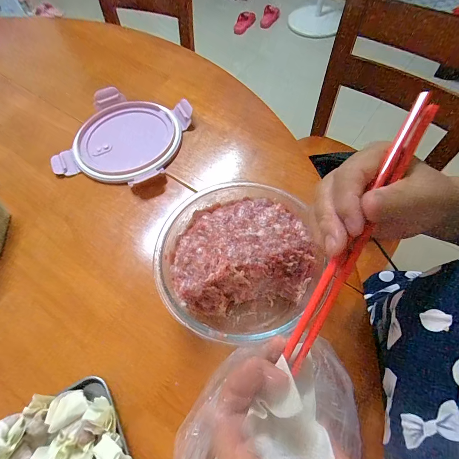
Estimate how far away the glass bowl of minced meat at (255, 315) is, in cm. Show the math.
Opposite edges: (152, 263), (326, 263)
Actual size ~ 18.4 cm
Size in pixels = 326 - 152 = 174 px
Focal length ~ 280 px
Distance from the camera = focal length * actual size / size in pixels = 280 * 18.4 / 174 = 29.6 cm
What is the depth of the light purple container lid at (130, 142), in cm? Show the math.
Opposite edges: (52, 170), (192, 108)
Actual size ~ 23.5 cm
Size in pixels = sqrt((192 - 52)**2 + (170 - 108)**2) = 153 px
Distance from the camera = focal length * actual size / size in pixels = 280 * 23.5 / 153 = 43.0 cm
